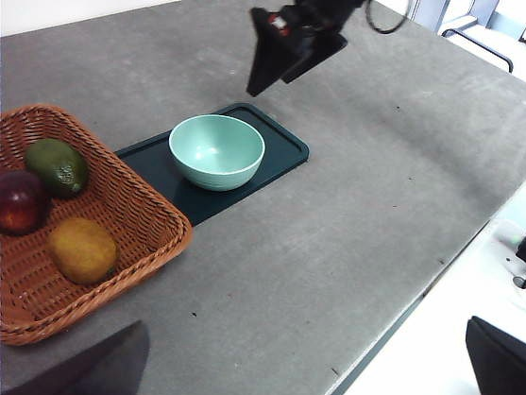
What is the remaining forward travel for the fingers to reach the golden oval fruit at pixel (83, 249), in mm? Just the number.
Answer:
281
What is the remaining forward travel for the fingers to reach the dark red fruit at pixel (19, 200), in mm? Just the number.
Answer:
314
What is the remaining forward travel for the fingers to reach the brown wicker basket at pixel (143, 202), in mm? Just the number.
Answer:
348
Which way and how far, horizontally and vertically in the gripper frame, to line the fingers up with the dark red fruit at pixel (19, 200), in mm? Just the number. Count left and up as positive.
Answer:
+296, -57
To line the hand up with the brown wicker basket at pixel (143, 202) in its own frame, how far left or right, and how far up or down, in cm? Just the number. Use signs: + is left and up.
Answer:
+18, -7
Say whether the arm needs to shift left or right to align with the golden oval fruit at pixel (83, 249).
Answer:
left
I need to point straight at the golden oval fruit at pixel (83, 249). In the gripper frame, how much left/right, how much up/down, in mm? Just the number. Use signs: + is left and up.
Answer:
+221, -97
